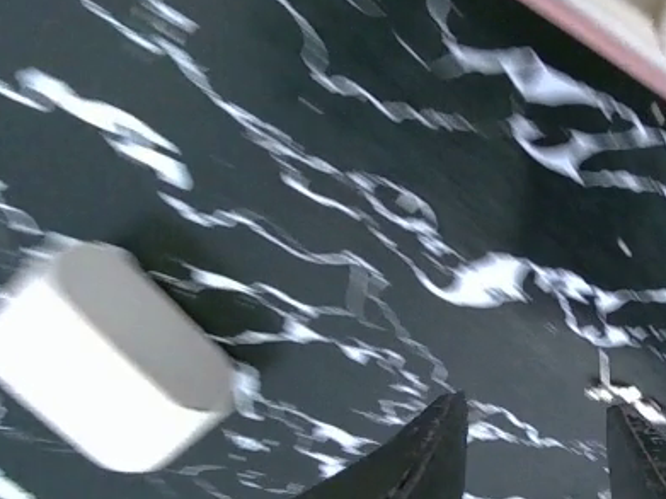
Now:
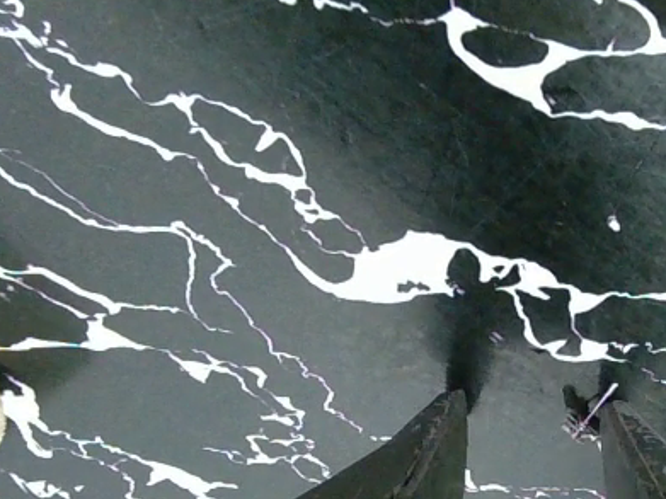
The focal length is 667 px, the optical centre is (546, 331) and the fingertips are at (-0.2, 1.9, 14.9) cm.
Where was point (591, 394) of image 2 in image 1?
[617, 369]
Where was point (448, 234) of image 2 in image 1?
[518, 257]
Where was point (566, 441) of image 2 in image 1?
[602, 405]
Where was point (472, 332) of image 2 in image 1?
[534, 324]
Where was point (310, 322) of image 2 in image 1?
[431, 319]
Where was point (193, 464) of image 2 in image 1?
[346, 423]
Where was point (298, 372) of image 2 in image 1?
[422, 354]
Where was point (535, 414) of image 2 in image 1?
[579, 383]
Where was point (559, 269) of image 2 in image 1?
[590, 279]
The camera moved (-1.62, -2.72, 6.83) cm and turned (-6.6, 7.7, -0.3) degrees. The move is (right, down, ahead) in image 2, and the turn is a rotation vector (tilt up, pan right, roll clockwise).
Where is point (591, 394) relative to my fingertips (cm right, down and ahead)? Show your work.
Same point in image 1: (617, 369)
Lens distortion: small
Corrected for the turn = (617, 369) rotated by (6.6, -7.7, 0.3) degrees = (527, 292)
Parallax in y = 292 − 394 = -102 px
Pixels from centre = 292 − 331 = -39 px
Depth = (focal length × move down − pixels from centre × move ahead) ÷ parallax = (667 × (-2.72) − (-39) × 6.83) ÷ (-102) = (-1814.24 − (-266.37)) ÷ (-102) = -1547.87 ÷ (-102) = 15.2 cm
Right of the camera = (x − centre x) × depth ÷ focal length = (591 − 546) × 15.2 ÷ 667 = 1.0 cm
Down from the camera = (y − centre y) × depth ÷ focal length = (394 − 331) × 15.2 ÷ 667 = 1.4 cm
From the fingertips = (right, down, depth) − fingertips = (1.0, 1.4, 15.2) − (-0.2, 1.9, 14.9) = (1.2, -0.5, 0.3) cm
Would closing now pinch that exact spot? maybe
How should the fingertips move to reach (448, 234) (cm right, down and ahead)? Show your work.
Same point in image 1: (518, 257)
Lens distortion: small
Corrected for the turn = (518, 257) rotated by (6.6, -7.7, 0.3) degrees = (426, 176)
Parallax in y = 176 − 234 = -58 px
Pixels from centre = 176 − 331 = -155 px
Depth = (focal length × move down − pixels from centre × move ahead) ÷ parallax = (667 × (-2.72) − (-155) × 6.83) ÷ (-58) = (-1814.24 − (-1058.65)) ÷ (-58) = -755.59 ÷ (-58) = 13.0 cm
Right of the camera = (x − centre x) × depth ÷ focal length = (448 − 546) × 13.0 ÷ 667 = -1.9 cm
Down from the camera = (y − centre y) × depth ÷ focal length = (234 − 331) × 13.0 ÷ 667 = -1.9 cm
From the fingertips = (right, down, depth) − fingertips = (-1.9, -1.9, 13.0) − (-0.2, 1.9, 14.9) = (-1.7, -3.8, -1.9) cm
Would closing now pinch that exact spot? no
